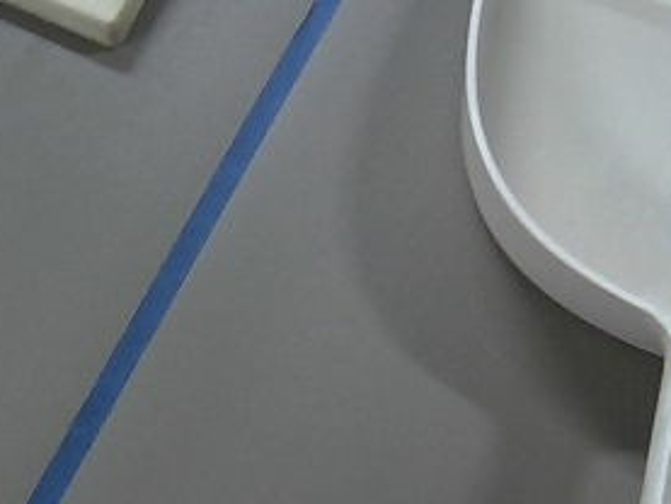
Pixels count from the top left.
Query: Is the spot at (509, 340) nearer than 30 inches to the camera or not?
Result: Yep.
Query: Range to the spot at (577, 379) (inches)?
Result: 16.3 inches.
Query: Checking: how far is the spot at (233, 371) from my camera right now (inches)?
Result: 15.9 inches.
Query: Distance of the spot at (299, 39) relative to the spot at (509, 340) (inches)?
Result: 5.6 inches.
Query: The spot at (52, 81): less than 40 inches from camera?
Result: Yep.
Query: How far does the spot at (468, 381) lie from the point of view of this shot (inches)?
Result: 16.2 inches.
